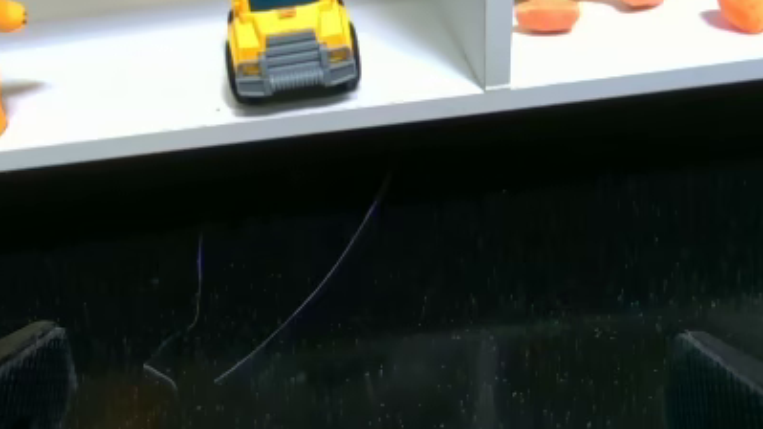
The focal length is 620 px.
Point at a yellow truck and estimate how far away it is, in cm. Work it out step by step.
Pixel: (293, 45)
Edges: (228, 17), (342, 2)
Size in pixels = sqrt((342 - 228)**2 + (17 - 2)**2) = 115 px
True size ~ 5.4 cm
Distance from the camera = focal length * true size / size in pixels = 620 * 5.4 / 115 = 29.1 cm
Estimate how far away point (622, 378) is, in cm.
27.0
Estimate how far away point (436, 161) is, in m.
0.43
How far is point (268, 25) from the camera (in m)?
0.28
